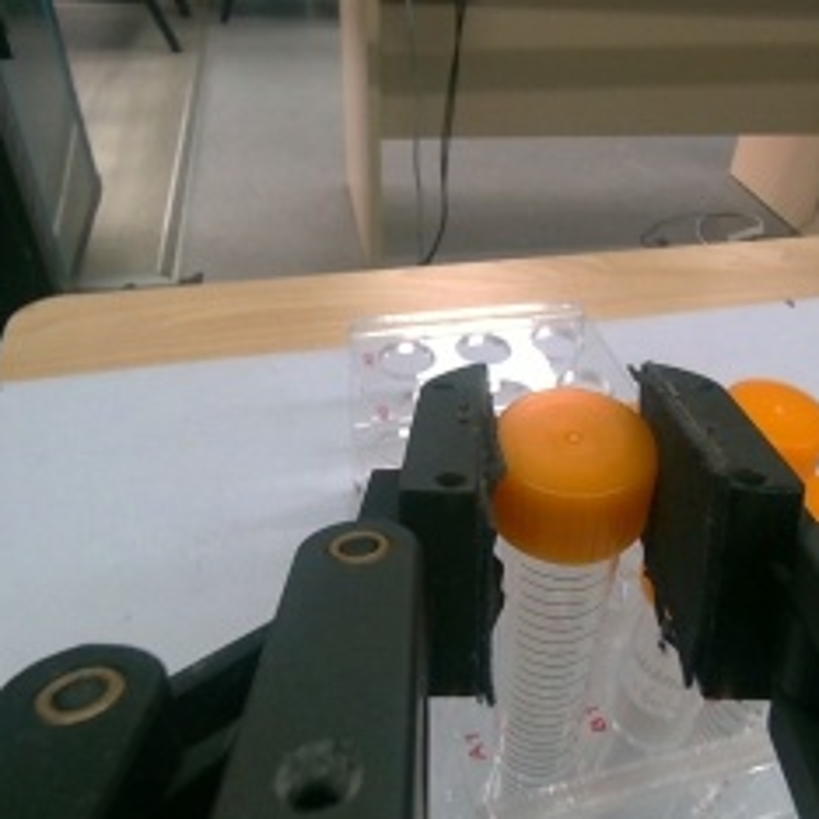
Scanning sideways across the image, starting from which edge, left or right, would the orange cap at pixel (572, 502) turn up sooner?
right

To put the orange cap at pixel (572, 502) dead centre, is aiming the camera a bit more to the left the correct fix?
no

